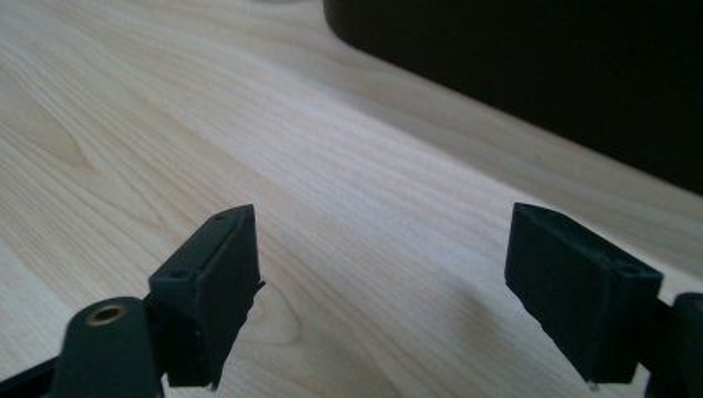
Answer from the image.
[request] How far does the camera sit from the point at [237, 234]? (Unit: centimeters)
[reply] Roughly 8.1 centimeters.
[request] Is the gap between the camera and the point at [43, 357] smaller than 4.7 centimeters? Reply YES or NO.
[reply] NO
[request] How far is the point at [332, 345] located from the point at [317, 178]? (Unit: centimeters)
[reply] 6.2 centimeters
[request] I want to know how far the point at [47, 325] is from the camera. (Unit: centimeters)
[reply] 11.8 centimeters from the camera.
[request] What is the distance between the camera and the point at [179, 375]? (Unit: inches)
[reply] The camera is 2.6 inches from the point at [179, 375].
